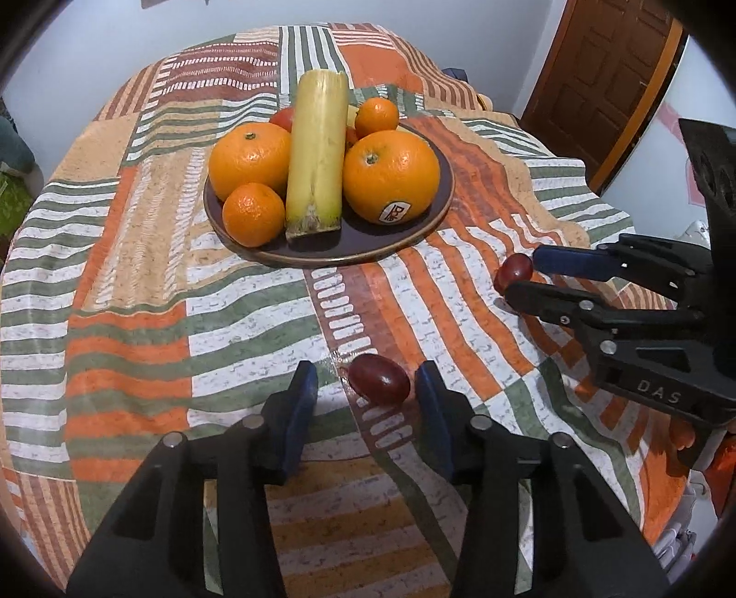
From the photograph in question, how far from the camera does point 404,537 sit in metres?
0.076

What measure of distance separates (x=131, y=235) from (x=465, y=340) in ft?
0.837

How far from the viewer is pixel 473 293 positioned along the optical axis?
15.3 cm

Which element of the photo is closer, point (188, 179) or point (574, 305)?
point (574, 305)

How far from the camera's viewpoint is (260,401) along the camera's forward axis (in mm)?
116

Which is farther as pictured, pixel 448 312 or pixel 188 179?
pixel 188 179

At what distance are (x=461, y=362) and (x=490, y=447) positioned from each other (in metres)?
0.068

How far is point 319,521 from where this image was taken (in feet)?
0.261

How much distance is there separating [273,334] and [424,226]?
0.108 metres

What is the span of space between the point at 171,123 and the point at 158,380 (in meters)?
0.297

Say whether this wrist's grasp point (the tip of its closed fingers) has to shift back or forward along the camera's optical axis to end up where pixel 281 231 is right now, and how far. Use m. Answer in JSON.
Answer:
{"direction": "forward", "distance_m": 0.022}

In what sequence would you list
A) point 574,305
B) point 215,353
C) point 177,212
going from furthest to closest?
point 177,212 → point 215,353 → point 574,305

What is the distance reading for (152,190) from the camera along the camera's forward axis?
191mm

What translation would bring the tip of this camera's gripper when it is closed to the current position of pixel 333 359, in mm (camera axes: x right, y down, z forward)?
(-17, -6, -1)

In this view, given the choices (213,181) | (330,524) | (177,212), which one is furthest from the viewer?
(177,212)

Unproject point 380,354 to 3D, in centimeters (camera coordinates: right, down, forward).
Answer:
(0.5, 2.7, 13.1)

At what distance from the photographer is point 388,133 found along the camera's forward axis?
15.4 cm

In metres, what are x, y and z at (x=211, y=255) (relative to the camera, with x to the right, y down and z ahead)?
(-0.101, -0.027, 0.161)

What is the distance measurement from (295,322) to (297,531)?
9.9cm

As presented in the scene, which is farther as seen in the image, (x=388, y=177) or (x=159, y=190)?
(x=159, y=190)

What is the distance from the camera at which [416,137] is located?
0.513ft

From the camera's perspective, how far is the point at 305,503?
83 millimetres

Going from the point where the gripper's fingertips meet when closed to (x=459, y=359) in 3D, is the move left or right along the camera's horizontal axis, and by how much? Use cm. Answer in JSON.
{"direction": "right", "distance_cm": 4.4}

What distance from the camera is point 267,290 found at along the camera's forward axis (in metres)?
0.148

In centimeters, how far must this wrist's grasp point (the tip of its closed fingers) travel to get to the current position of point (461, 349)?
4.7

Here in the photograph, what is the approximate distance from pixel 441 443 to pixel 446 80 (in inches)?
22.12

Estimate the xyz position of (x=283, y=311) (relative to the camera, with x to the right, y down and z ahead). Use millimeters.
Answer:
(-45, 7, 141)
